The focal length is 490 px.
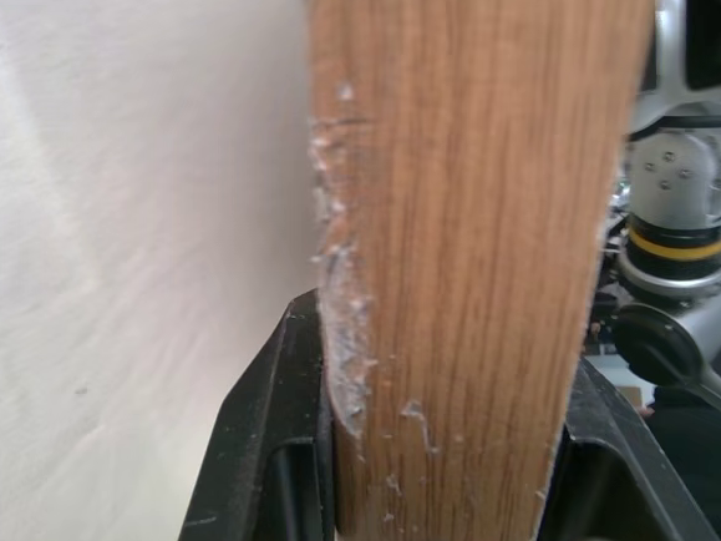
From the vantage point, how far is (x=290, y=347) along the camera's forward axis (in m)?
0.072

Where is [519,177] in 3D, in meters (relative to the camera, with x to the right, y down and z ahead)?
(0.016, -0.009, 0.049)

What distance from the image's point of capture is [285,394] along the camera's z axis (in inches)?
2.54

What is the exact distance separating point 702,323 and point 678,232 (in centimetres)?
6.3

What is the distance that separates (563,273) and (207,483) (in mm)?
46

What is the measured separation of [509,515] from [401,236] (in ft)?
0.126

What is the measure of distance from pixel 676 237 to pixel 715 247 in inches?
0.88

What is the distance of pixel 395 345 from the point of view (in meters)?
0.053

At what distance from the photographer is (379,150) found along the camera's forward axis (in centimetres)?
5.0

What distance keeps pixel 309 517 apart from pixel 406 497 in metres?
0.012

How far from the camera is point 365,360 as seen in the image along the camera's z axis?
54 mm

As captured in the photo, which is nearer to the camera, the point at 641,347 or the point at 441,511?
the point at 441,511

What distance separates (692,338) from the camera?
28.7 centimetres

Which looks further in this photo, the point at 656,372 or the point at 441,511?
the point at 656,372

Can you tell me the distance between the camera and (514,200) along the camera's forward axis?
0.163ft

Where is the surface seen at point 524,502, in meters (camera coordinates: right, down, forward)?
(0.020, 0.029, 0.060)

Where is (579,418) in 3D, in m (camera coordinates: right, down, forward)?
(0.028, 0.019, 0.061)

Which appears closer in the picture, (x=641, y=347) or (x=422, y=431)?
(x=422, y=431)

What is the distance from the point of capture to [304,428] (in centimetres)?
6.0

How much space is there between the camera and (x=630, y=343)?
30.6 centimetres
